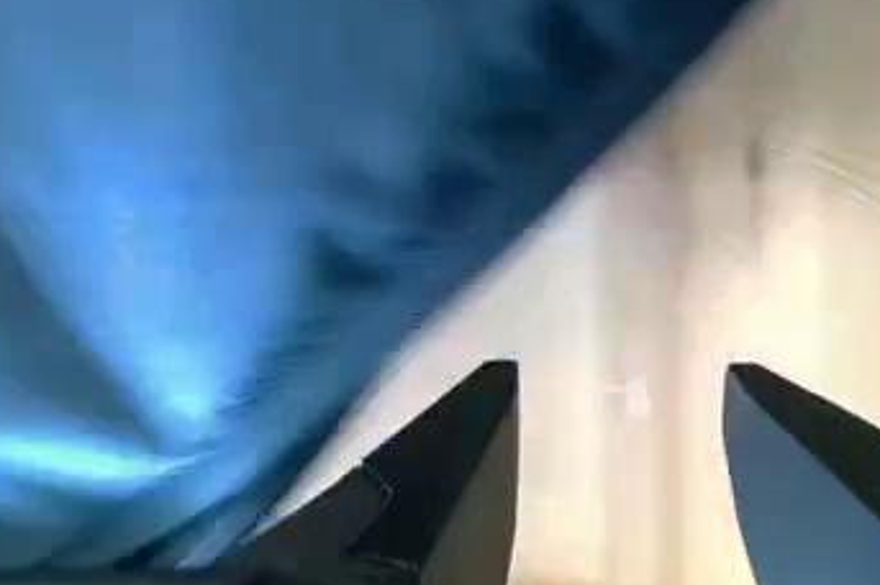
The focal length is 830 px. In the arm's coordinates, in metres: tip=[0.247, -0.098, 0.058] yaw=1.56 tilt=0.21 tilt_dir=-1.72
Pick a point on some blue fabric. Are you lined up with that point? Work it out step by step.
Blue fabric: at (111, 111)
Where the gripper would land: (667, 236)
Offset right in the image ≈ -0.122 m
Offset up in the image ≈ 0.024 m
Image right, in the arm's axes = (cos(yaw), sin(yaw)) = (cos(1.56), sin(1.56)) = (0.011, 1.000)
Image up, in the arm's axes = (-sin(yaw), cos(yaw)) = (-1.000, 0.011)
Move = offset right × image right + offset up × image up = -0.122 × (0.011, 1.000) + 0.024 × (-1.000, 0.011) = (-0.025, -0.122) m
Target = tip + move = (0.247, -0.098) + (-0.025, -0.122) = (0.222, -0.220) m
Length of the move = √((-0.025)² + (-0.122)²) = 0.125 m
Lined up (within 0.02 m)? 0.125 ≥ 0.02, so no
